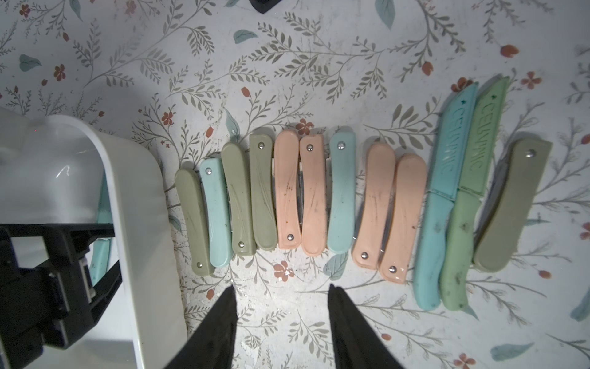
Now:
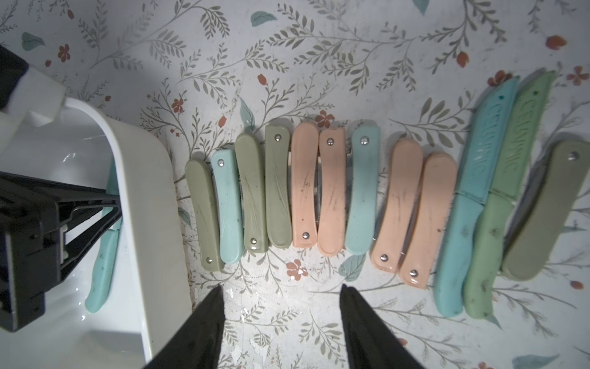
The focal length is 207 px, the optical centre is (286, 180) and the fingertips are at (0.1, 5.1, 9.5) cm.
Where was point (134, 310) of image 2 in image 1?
[127, 319]
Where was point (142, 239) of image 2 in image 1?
[134, 249]
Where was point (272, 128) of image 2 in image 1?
[256, 136]
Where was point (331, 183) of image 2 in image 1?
[312, 186]
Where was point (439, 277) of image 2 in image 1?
[417, 272]
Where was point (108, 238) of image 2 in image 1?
[99, 247]
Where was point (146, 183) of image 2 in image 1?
[136, 192]
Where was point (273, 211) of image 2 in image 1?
[259, 215]
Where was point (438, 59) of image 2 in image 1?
[405, 69]
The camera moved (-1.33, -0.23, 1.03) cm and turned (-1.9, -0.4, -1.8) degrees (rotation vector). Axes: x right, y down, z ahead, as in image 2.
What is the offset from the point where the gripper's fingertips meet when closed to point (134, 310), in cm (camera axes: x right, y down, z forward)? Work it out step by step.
Same point in image 1: (127, 319)
Lens distortion: small
Corrected for the turn = (127, 319) rotated by (1.9, 0.4, 1.8) degrees = (128, 304)
Disparity in x = 128 - 134 = -6 px, too small to triangulate
Depth by eye: about 21.8 cm
Right of the camera: about -16.0 cm
Down from the camera: about 12.8 cm
Offset = (right, down, depth) - fingertips = (-16.0, 12.8, 21.8) - (0.1, 5.1, 9.5) = (-16.1, 7.7, 12.3) cm
Between the fingers? no
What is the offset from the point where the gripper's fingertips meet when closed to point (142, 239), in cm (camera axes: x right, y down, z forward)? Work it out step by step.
Same point in image 1: (134, 249)
Lens distortion: small
Corrected for the turn = (134, 249) rotated by (1.9, 0.4, 1.8) degrees = (136, 236)
Disparity in x = 136 - 142 = -6 px, too small to triangulate
Depth by eye: about 14.4 cm
Right of the camera: about -10.0 cm
Down from the camera: about 3.8 cm
Offset = (right, down, depth) - fingertips = (-10.0, 3.8, 14.4) - (0.1, 5.1, 9.5) = (-10.1, -1.3, 4.9) cm
Between the fingers? no
